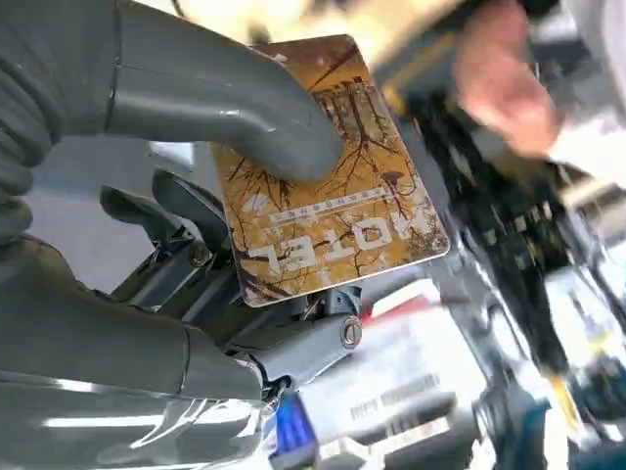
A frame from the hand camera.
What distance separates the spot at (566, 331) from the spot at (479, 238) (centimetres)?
roughly 52.8 centimetres
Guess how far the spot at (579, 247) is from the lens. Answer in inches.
roughly 75.6 inches
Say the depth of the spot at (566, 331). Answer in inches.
roughly 66.1 inches
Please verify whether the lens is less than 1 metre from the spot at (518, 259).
no
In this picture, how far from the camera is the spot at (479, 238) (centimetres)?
roughly 194.7 centimetres
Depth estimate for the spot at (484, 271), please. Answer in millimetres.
roughly 1918 millimetres
